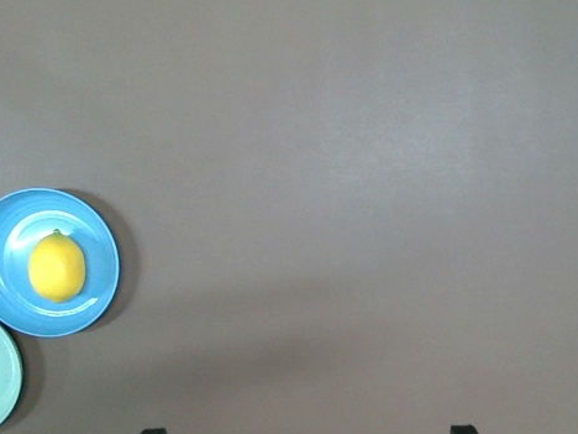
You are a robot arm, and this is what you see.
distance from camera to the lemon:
59 cm
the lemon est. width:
7 cm
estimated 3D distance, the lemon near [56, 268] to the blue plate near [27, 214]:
11 cm
